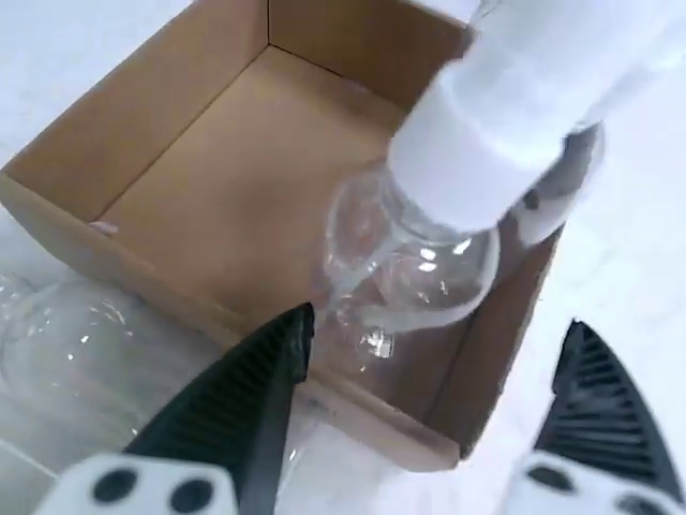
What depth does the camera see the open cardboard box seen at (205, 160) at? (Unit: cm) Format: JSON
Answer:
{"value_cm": 22.2}
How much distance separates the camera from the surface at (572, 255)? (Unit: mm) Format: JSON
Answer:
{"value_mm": 227}
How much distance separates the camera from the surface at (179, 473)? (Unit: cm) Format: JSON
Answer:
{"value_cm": 7.8}
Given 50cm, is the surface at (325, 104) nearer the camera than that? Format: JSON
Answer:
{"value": true}
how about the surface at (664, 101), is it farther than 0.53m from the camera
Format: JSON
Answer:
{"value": false}
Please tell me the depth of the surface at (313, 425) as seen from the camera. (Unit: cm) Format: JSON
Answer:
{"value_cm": 17.7}
